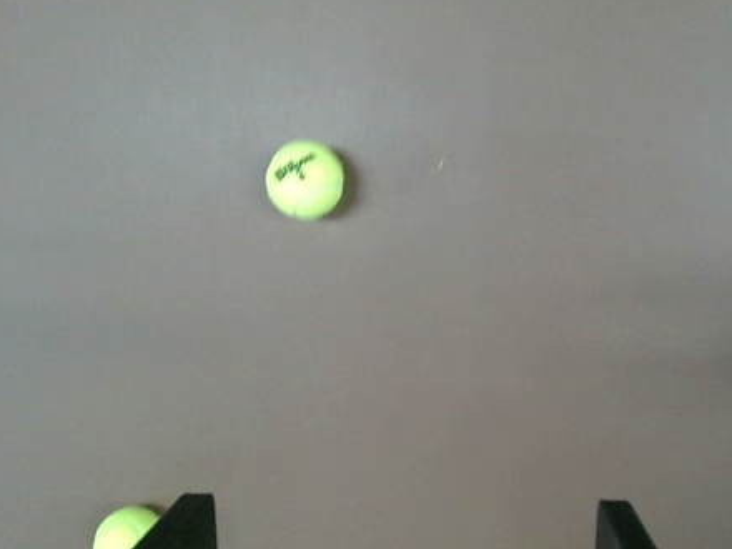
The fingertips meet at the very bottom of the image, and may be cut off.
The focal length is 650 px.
What left-right shift would put the TCP in line with the ball at (303, 177)? In metres, please. Count right as positive.
Answer: -0.116
I'd like to know the vertical offset, gripper frame, from my fingers' line to the ball at (303, 177). In metres, please. Positive means down.
Answer: -0.126
What is the depth gap between the gripper fingertips and the ball at (303, 177), along the approach direction only? In metres, please.
Answer: 0.408
